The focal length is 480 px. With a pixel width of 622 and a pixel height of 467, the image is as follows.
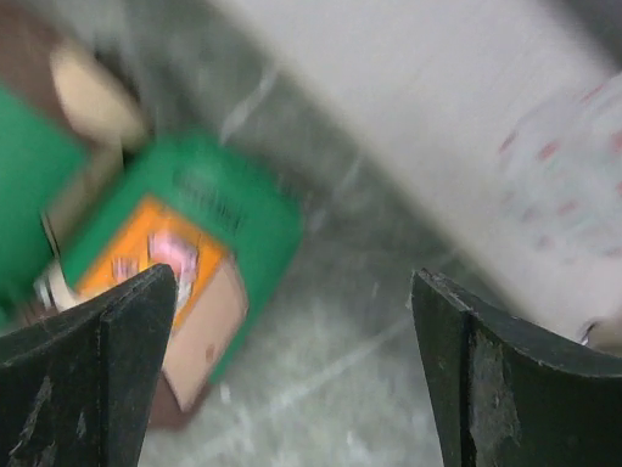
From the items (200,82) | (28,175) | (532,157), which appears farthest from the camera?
(200,82)

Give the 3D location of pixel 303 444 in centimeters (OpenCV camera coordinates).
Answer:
(-0.5, 14.9, 34.3)

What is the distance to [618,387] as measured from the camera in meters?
0.054

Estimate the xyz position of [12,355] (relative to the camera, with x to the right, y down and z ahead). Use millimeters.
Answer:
(-45, 19, 73)

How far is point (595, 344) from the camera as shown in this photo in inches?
12.77

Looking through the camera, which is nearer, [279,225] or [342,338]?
[279,225]

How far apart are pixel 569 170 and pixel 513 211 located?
0.196ft

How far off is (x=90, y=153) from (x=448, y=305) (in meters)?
0.197

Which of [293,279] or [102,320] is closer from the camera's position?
[102,320]

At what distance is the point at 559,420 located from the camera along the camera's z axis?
6.6 centimetres

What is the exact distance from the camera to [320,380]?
0.351m

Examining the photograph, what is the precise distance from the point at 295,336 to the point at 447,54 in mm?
228

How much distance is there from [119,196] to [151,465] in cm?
18.4

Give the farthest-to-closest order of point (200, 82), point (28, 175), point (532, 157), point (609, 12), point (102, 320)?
point (609, 12) → point (200, 82) → point (532, 157) → point (28, 175) → point (102, 320)

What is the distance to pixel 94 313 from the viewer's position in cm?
9.7

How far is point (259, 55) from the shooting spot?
36.0 centimetres

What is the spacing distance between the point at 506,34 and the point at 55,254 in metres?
0.337

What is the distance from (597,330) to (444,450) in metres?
0.273

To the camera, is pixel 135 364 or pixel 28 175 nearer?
pixel 135 364

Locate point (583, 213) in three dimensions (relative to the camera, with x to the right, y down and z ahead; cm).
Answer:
(16.2, -1.2, 28.2)

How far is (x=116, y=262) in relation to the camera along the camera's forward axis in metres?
0.219

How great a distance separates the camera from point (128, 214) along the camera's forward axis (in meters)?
0.229

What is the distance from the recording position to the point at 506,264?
326 millimetres
